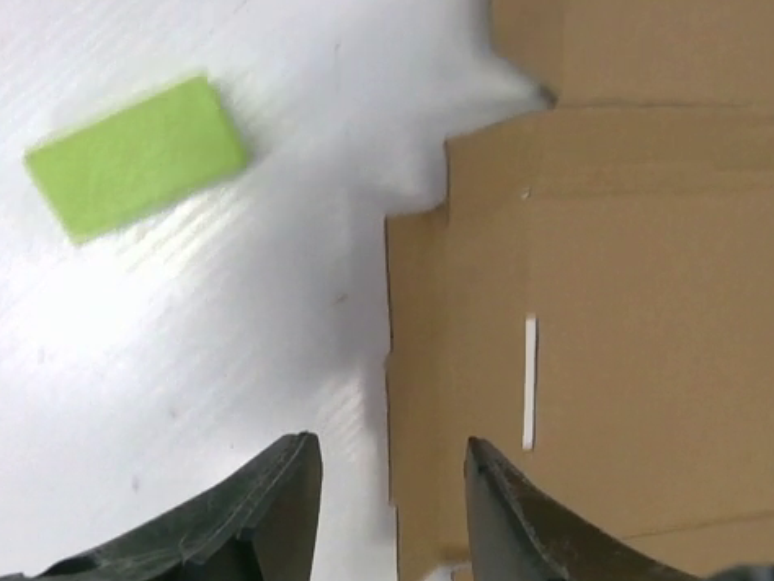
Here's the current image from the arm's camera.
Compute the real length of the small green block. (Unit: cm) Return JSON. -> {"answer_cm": 5.0}
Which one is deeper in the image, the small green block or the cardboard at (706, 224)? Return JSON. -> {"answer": "cardboard"}
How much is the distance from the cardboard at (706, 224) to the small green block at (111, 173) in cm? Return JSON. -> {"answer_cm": 18.8}
